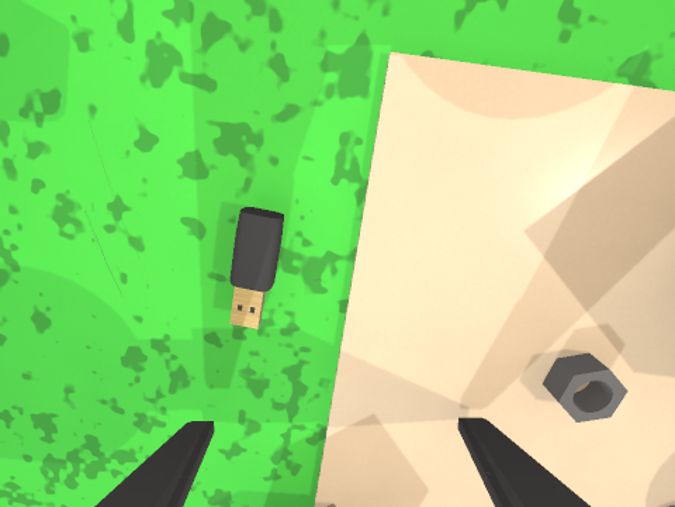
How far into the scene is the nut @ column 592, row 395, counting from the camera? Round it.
Looks like 0.11 m.

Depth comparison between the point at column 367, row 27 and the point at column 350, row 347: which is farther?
The point at column 350, row 347 lies farther out.

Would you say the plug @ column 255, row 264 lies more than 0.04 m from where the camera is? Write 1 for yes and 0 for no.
1

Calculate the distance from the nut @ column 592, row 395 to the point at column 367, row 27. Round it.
Approximately 0.12 m.

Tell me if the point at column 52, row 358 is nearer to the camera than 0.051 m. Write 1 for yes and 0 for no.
0

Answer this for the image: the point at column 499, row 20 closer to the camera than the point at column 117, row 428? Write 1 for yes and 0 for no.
1

